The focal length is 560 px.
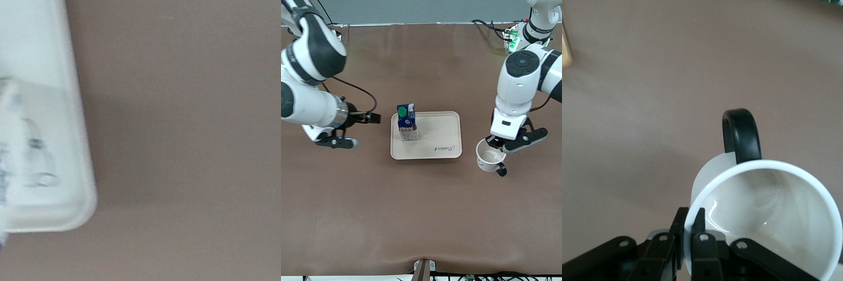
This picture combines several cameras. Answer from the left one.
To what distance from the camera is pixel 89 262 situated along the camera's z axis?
489mm

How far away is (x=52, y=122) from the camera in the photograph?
0.42 metres

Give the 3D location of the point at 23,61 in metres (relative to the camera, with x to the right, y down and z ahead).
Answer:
(-0.085, -0.058, 0.401)

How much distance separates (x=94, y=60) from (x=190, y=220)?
15.2 cm

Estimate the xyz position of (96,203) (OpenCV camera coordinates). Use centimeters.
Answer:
(-3.7, 5.1, 46.0)

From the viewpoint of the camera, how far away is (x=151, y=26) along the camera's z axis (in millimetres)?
391

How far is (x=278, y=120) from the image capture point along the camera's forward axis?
0.42 m

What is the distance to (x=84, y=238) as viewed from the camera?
478mm

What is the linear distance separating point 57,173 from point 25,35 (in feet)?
0.38

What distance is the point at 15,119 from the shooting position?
39.8 cm

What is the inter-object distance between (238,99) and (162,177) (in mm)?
83

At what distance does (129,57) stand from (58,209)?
14.1cm

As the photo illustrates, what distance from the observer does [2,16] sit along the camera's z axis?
0.39 m

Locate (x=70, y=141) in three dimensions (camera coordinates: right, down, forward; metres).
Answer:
(-0.054, 0.001, 0.430)

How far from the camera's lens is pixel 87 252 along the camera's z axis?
1.588 feet

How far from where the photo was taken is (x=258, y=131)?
1.394 feet
